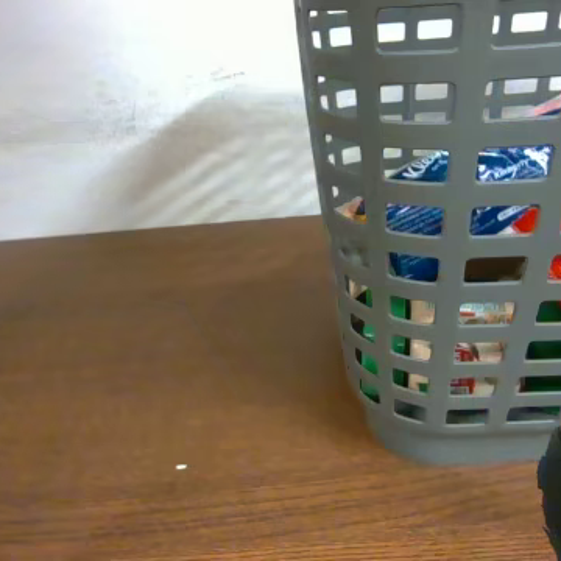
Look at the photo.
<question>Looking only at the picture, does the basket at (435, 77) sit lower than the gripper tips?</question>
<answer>No</answer>
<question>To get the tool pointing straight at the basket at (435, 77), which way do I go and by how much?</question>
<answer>Right 4.8 centimeters, up 6.0 centimeters</answer>
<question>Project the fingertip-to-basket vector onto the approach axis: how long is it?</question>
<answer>About 10.2 centimeters</answer>
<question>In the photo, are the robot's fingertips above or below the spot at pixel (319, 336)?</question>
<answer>Below</answer>
